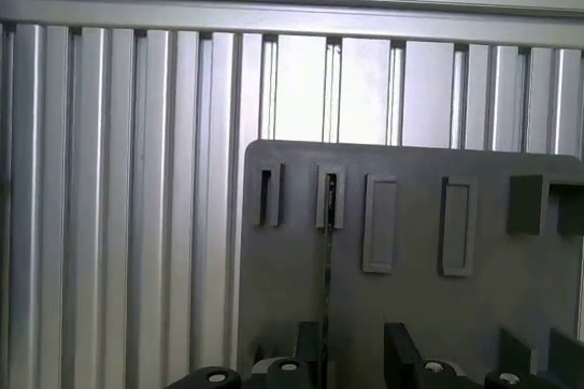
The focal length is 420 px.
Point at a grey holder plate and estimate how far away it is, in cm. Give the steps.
Pixel: (443, 254)
Edge pixels: (240, 290), (577, 307)
Apparent size = sqrt((577 - 240)^2 + (307 - 290)^2) = 337 px
Physical size: about 20.9 cm
Distance from the camera = focal length * physical size / apparent size = 420 * 20.9 / 337 = 26.0 cm
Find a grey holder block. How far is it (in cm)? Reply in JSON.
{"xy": [582, 198], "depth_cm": 23.7}
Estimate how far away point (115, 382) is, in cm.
26.3
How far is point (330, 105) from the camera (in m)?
0.265
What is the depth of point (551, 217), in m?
0.259
